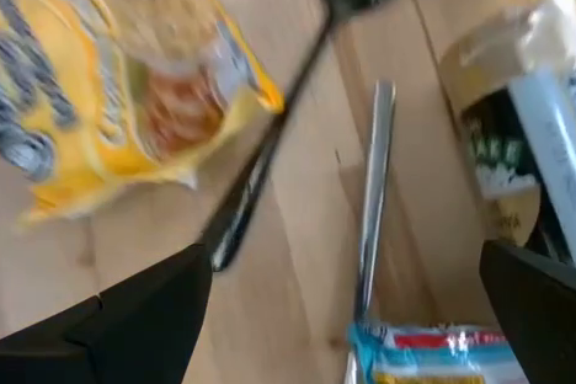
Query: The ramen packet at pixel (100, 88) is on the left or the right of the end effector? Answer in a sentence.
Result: The side of the gripper that the ramen packet at pixel (100, 88) is on is the left.
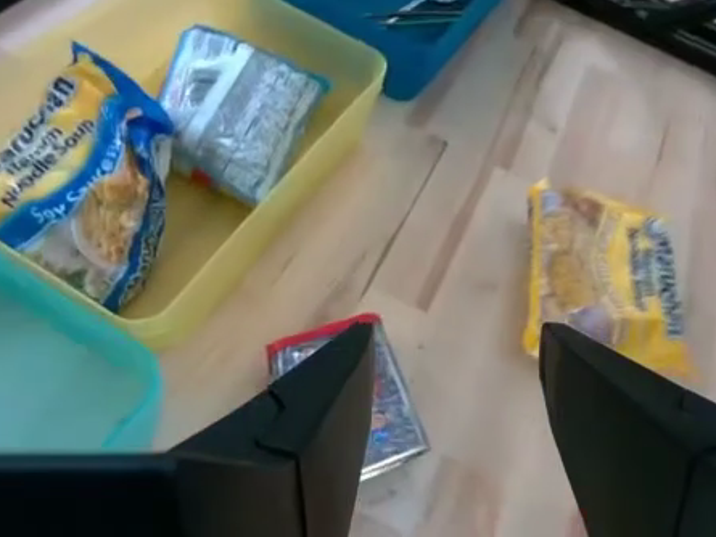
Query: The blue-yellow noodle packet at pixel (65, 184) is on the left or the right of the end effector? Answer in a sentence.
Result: The side of the gripper that the blue-yellow noodle packet at pixel (65, 184) is on is the left.
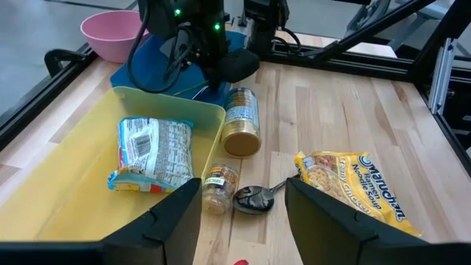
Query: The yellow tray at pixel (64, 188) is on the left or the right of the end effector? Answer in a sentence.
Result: The side of the gripper that the yellow tray at pixel (64, 188) is on is the left.
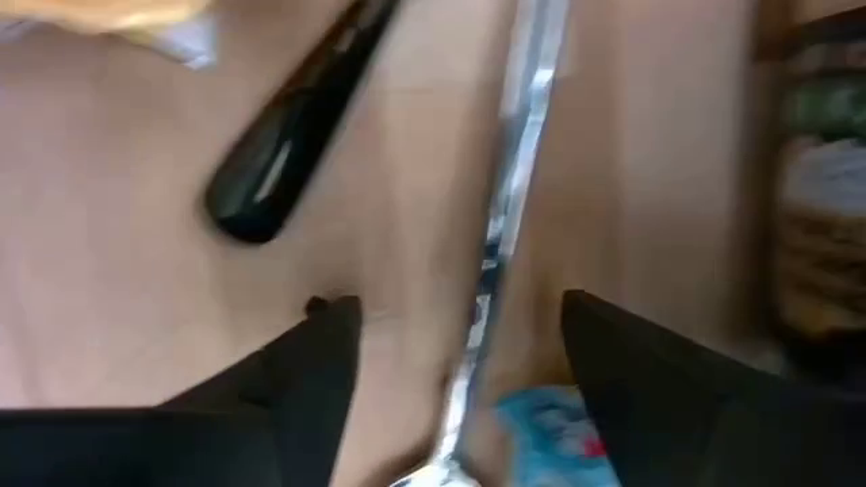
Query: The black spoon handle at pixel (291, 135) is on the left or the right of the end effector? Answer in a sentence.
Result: The side of the gripper that the black spoon handle at pixel (291, 135) is on is the left.
